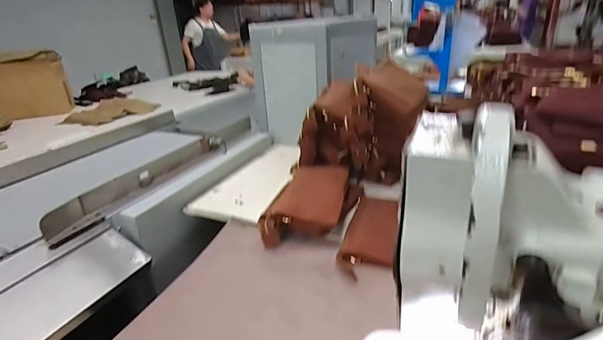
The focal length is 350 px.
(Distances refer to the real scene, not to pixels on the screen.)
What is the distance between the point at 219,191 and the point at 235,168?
12.0 cm

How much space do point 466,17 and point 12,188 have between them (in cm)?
227.9

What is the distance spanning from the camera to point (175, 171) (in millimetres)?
991

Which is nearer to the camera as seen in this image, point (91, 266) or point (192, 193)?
point (91, 266)

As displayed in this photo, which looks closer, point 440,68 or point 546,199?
point 546,199

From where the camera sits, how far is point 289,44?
3.995 ft

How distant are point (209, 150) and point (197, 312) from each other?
0.662 metres

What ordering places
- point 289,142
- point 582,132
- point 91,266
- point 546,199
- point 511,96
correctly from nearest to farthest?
1. point 546,199
2. point 91,266
3. point 582,132
4. point 511,96
5. point 289,142

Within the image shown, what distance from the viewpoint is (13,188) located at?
0.988 meters

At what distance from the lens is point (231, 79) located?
2798 mm

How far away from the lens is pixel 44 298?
2.217ft

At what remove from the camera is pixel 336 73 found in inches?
48.62

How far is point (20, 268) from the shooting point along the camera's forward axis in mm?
680

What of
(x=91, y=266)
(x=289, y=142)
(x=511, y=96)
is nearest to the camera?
(x=91, y=266)

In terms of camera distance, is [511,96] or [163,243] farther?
[511,96]

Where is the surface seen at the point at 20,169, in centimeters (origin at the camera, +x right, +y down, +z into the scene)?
(-78.7, -0.1, 99.0)

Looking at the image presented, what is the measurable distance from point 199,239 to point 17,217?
546 mm

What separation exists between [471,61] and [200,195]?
189.7 centimetres

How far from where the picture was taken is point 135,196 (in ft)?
2.928

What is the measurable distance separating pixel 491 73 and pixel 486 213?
6.372ft

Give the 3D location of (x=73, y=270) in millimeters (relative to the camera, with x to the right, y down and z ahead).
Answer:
(-468, 206, 725)

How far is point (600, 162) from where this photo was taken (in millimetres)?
798

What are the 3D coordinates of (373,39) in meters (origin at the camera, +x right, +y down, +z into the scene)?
(0.320, -0.583, 1.576)
